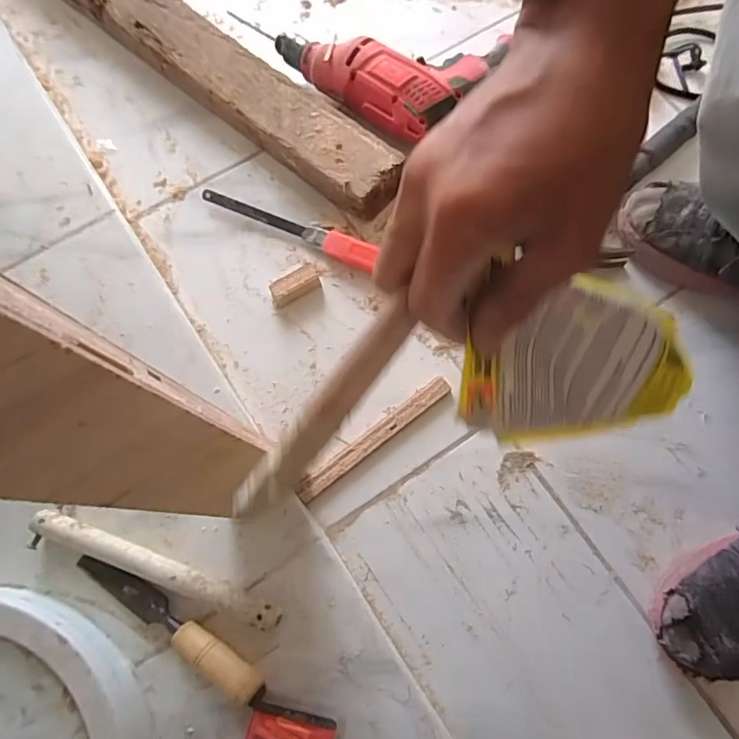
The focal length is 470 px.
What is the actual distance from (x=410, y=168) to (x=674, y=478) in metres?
0.401

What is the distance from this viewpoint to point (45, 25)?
665 millimetres

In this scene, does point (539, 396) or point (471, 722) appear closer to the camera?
point (539, 396)

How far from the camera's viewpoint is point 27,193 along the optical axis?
559 mm

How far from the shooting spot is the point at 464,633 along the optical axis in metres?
0.389

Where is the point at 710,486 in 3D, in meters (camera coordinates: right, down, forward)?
(0.330, 0.114, 0.405)

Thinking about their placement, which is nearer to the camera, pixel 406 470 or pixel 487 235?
pixel 487 235

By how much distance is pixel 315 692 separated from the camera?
0.365 meters

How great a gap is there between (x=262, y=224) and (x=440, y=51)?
0.323 metres

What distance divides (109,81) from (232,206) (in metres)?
0.241

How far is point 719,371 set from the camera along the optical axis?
442 mm

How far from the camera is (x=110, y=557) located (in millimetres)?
409

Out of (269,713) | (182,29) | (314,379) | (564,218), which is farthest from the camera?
(182,29)

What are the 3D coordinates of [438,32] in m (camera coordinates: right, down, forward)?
(0.093, -0.417, 0.626)

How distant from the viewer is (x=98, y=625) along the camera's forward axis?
15.86 inches

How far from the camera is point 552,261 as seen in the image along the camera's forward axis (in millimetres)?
188

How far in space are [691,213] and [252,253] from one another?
45.8 cm

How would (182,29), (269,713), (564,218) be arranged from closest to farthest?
1. (564,218)
2. (269,713)
3. (182,29)

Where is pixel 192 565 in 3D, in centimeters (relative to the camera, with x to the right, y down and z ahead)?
(-15.2, 17.4, 41.2)

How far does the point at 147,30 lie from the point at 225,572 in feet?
1.958

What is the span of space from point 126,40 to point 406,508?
2.075ft

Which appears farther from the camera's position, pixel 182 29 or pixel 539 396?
pixel 182 29

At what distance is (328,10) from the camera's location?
0.646 meters
